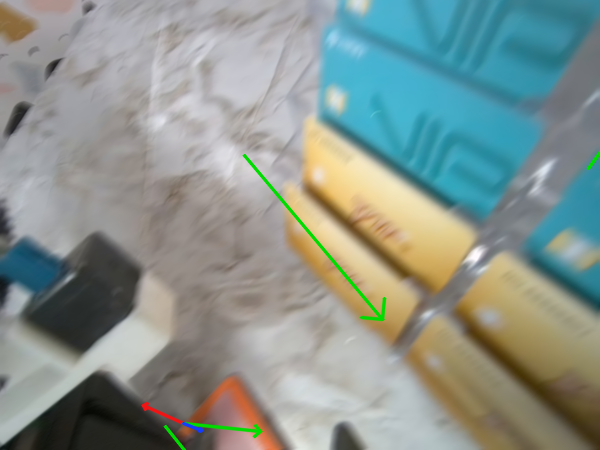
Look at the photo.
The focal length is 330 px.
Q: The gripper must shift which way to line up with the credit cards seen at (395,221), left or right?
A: right
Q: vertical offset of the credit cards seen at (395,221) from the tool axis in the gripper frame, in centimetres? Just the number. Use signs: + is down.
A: -4.0
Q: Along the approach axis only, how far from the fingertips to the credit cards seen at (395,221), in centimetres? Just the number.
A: 6.2
